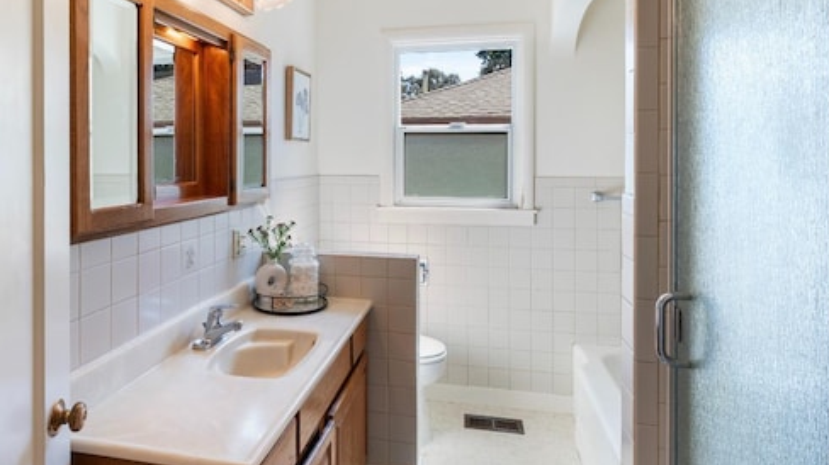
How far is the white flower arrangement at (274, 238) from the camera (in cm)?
226.8
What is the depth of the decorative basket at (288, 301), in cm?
207.4
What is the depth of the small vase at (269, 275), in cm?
210.2
